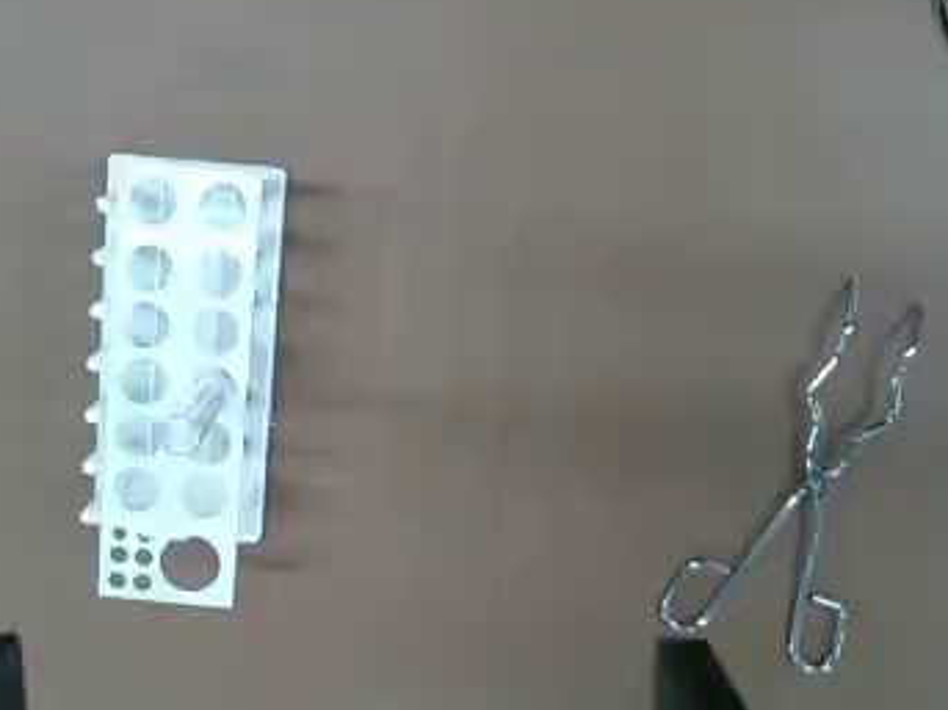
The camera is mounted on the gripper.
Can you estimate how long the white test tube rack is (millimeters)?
225 mm
